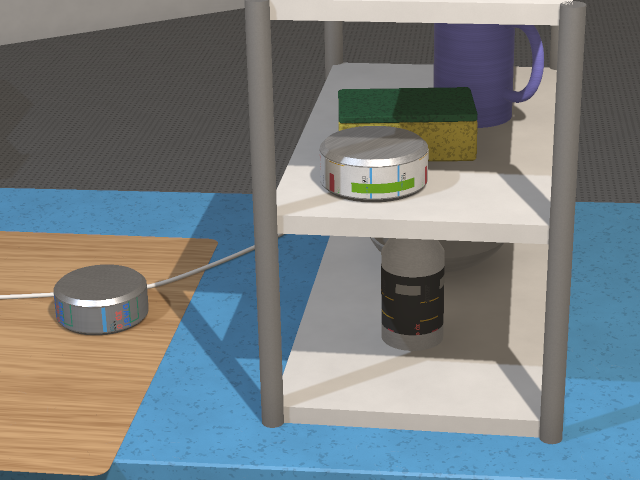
Report the depth value at the mug at column 485, row 66. Report lengths in m. Answer in a sentence.
The depth at the mug at column 485, row 66 is 1.25 m.
Could you estimate how far the sponge at column 418, row 115 is from the camera, in m? Answer in a sentence.
The image puts the sponge at column 418, row 115 at a depth of 1.18 m.
Let me know the depth of the can at column 101, row 299. Report lengths in m. Answer in a sentence.
Seen from the camera, the can at column 101, row 299 lies at a depth of 1.31 m.
Say the depth of point column 519, row 57. Report lengths in m. Answer in a sentence.
The range from the camera to point column 519, row 57 is 4.32 m.
Judging from the image, how far is the can at column 101, row 299 from the sponge at column 418, row 115, in m? Answer in a sentence.
The estimated distance from the sponge at column 418, row 115 to the can at column 101, row 299 is 0.34 m.
